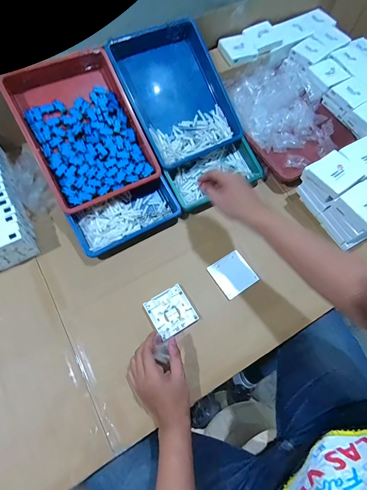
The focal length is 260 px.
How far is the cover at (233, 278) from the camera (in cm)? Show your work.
Opposite edges: (221, 258), (244, 290)
Actual span ~ 9.0 cm
Span in the image = sqrt((244 - 221)**2 + (290 - 258)**2) = 39 px
Depth = focal length * actual span / span in the image = 260 * 9.0 / 39 = 60.0 cm
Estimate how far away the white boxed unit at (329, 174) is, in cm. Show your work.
Opposite edges: (319, 194), (358, 166)
Actual span ~ 10.8 cm
Span in the image = sqrt((358 - 319)**2 + (194 - 166)**2) = 48 px
Depth = focal length * actual span / span in the image = 260 * 10.8 / 48 = 58.5 cm
